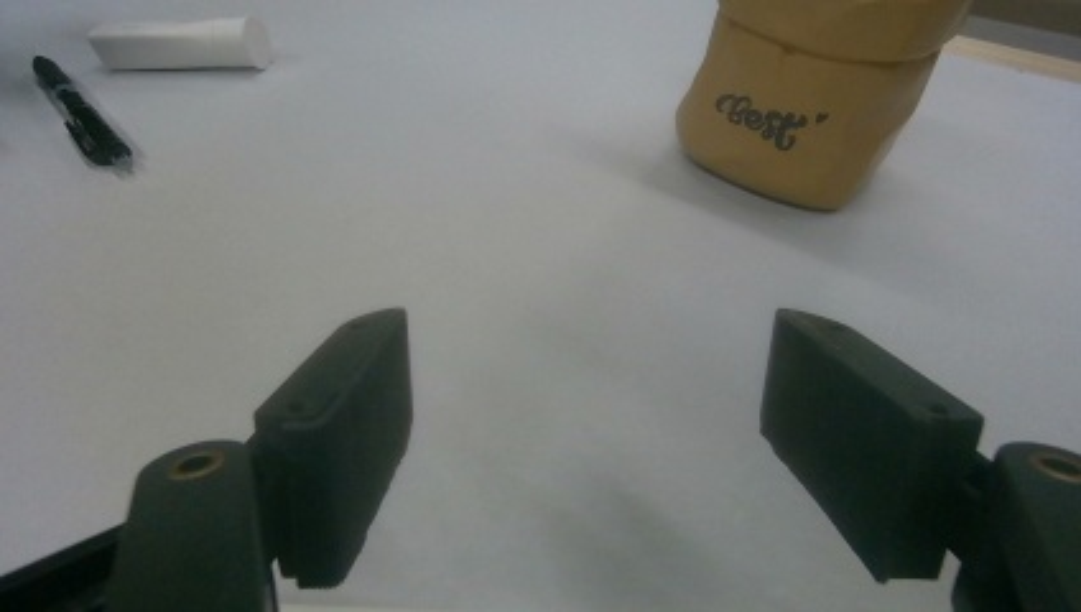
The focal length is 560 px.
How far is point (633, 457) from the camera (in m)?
0.144
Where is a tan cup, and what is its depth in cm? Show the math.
Position in the image: (804, 116)
Edges: (708, 37), (908, 114)
Size in pixels = sqrt((908 - 708)**2 + (114 - 37)**2) = 214 px
Real size ~ 7.3 cm
Distance from the camera = focal length * real size / size in pixels = 560 * 7.3 / 214 = 19.1 cm
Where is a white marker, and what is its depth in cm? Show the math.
Position in the image: (179, 44)
Edges: (93, 48), (269, 42)
Size in pixels = sqrt((269 - 93)**2 + (48 - 42)**2) = 176 px
Real size ~ 9.2 cm
Distance from the camera = focal length * real size / size in pixels = 560 * 9.2 / 176 = 29.3 cm
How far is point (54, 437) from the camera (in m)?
0.149
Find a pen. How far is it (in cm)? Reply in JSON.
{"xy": [80, 121], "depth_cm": 25.0}
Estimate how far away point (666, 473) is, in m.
0.141
